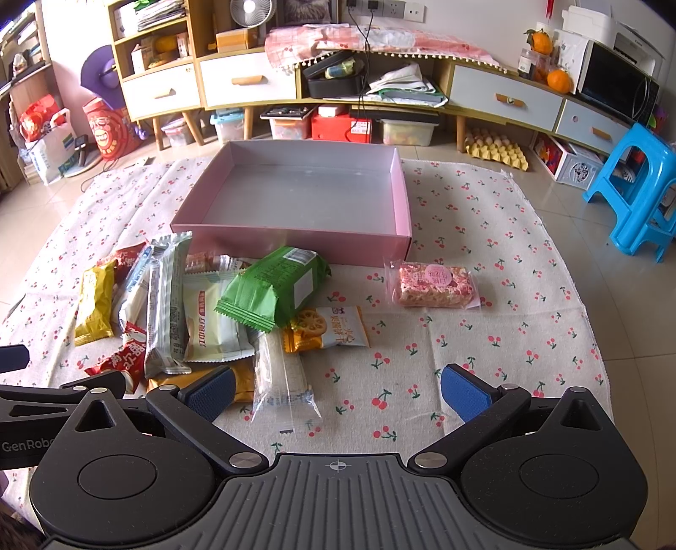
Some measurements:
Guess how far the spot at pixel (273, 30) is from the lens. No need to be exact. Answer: 33 in.
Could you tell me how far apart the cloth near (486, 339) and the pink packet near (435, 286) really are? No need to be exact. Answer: 3 in.
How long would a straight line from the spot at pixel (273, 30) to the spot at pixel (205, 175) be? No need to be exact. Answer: 37 in.
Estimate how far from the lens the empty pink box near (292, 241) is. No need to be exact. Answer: 12 in.
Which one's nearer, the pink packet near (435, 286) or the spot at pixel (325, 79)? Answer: The pink packet near (435, 286).
